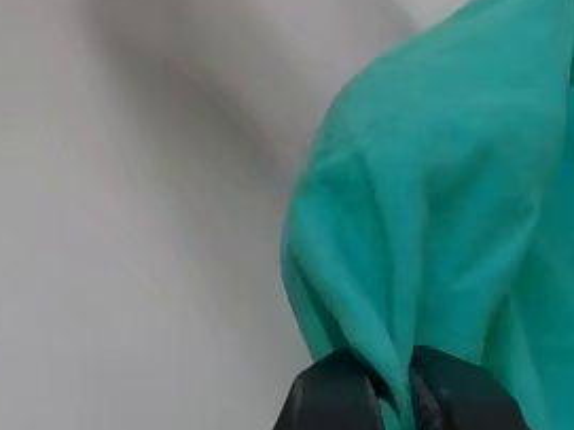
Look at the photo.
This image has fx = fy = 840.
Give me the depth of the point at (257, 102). 282 millimetres
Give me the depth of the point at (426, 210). 104 millimetres
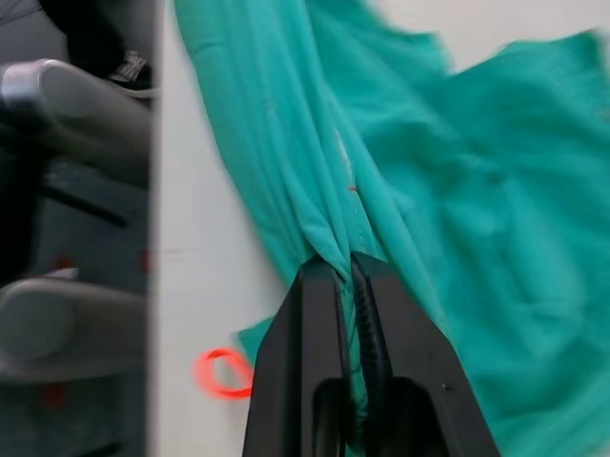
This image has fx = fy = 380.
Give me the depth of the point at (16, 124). 355 millimetres
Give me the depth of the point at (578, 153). 160 millimetres
